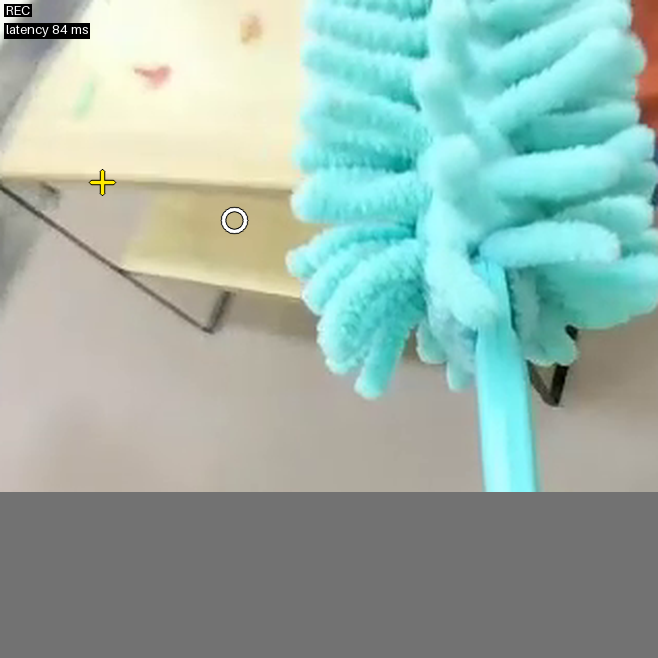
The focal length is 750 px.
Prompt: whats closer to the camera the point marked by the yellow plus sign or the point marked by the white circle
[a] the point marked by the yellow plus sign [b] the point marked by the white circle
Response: [a]

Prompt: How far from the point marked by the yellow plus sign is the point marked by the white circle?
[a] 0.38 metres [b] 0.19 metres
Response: [b]

